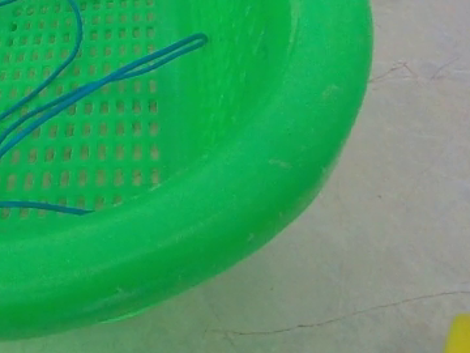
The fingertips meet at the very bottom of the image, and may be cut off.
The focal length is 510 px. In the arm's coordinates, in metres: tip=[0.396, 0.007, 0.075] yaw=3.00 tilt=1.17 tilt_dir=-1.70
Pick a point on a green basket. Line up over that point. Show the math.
Green basket: at (315, 97)
Going straight down, the gripper lands at: (186, 344)
Offset right in the image ≈ 0.022 m
Offset up in the image ≈ 0.026 m
Image right, in the arm's axes = (cos(yaw), sin(yaw)) = (cos(3.00), sin(3.00)) = (-0.990, 0.141)
Image up, in the arm's axes = (-sin(yaw), cos(yaw)) = (-0.141, -0.990)
Move = offset right × image right + offset up × image up = 0.022 × (-0.990, 0.141) + 0.026 × (-0.141, -0.990) = (-0.025, -0.023) m
New position = tip + move = (0.396, 0.007) + (-0.025, -0.023) = (0.371, -0.016) m
Distance to move = √((-0.025)² + (-0.023)²) = 0.034 m
Lined up before the move (within 0.02 m)? 0.034 ≥ 0.02, so no
